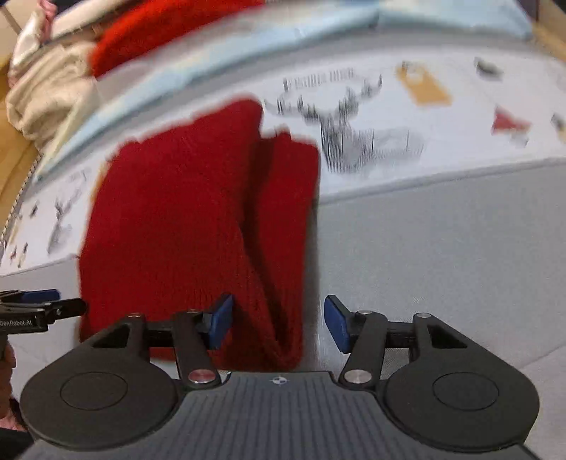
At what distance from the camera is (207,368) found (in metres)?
0.061

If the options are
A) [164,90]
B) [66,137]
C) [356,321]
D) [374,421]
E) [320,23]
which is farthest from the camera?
[66,137]

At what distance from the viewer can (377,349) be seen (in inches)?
2.76

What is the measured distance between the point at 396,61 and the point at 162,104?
513 millimetres

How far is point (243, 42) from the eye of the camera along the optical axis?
53.1 centimetres

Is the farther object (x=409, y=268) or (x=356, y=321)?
(x=409, y=268)

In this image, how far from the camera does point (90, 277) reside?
21.9cm

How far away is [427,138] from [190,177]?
0.264 meters

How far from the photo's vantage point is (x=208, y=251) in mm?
180

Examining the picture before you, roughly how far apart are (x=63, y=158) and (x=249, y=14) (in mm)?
745

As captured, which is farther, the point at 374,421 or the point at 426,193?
the point at 426,193

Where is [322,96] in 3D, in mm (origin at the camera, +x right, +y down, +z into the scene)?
(63, -214, 353)

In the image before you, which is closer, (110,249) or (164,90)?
(110,249)

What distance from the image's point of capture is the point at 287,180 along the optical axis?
0.840 feet

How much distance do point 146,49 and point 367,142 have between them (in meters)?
0.721

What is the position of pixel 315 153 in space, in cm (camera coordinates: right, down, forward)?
(3.8, -9.2, 27.4)

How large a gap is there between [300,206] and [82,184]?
55.9cm

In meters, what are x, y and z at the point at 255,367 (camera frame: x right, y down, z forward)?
(-0.015, 0.075, 0.142)

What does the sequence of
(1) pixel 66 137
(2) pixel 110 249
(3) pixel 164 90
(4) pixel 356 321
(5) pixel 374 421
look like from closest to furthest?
(5) pixel 374 421 → (4) pixel 356 321 → (2) pixel 110 249 → (3) pixel 164 90 → (1) pixel 66 137

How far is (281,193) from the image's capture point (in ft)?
0.800

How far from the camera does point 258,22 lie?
0.542 meters

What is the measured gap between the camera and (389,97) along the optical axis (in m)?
0.313

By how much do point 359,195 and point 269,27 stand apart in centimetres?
59.4
